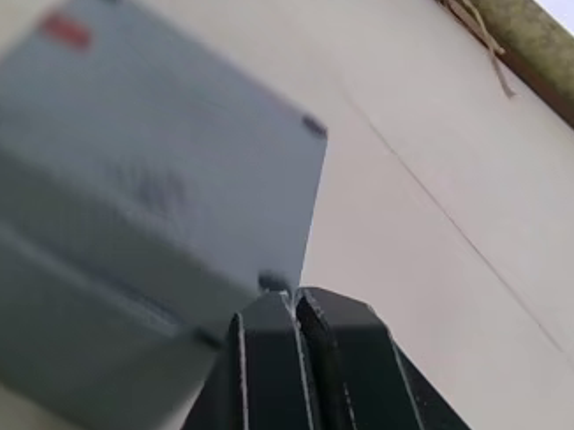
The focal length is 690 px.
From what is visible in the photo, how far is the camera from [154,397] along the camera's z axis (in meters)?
0.13

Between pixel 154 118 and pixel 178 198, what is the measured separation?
0.072 ft

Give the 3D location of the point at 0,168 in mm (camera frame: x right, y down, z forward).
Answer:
(-46, -8, 109)

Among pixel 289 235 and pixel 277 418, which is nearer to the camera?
pixel 277 418

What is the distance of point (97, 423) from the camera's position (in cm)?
13.8

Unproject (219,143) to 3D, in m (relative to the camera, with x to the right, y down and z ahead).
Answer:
(-0.014, -0.014, 0.144)

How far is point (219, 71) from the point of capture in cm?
16.9

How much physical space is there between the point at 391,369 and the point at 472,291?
22.0 centimetres

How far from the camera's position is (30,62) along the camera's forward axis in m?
0.13

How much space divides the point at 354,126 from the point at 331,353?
26.9 cm

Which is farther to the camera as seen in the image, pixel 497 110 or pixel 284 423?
pixel 497 110

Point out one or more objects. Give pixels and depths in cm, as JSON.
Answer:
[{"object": "lid", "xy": [166, 118], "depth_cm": 13.8}]

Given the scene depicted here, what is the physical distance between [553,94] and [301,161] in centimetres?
48.5

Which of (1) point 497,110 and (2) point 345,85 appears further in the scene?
(1) point 497,110

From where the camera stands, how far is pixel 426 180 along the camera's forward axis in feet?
1.11

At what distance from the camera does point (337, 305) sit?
9.9cm

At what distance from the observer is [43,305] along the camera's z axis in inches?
4.75

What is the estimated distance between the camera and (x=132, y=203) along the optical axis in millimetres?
114
